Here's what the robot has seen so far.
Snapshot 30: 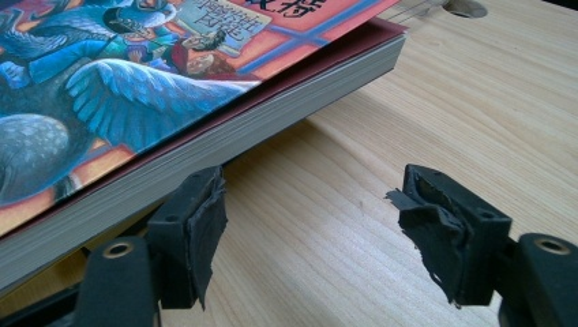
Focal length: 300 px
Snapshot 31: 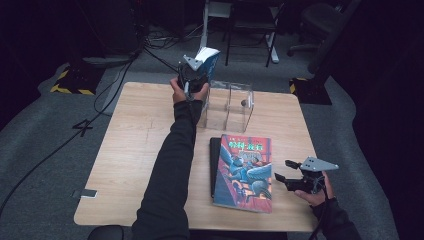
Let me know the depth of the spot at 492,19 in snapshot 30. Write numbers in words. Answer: thirty-two centimetres
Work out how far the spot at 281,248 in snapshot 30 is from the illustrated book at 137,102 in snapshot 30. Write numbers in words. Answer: ten centimetres
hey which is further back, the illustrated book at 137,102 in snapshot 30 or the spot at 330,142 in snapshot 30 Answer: the spot at 330,142 in snapshot 30
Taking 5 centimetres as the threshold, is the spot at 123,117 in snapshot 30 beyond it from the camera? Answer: yes
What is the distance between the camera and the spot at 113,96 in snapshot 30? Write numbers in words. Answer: twelve centimetres
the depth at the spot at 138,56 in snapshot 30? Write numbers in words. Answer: thirteen centimetres
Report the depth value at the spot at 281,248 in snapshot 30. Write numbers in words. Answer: fifteen centimetres
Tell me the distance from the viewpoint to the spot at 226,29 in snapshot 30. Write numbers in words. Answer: fourteen centimetres
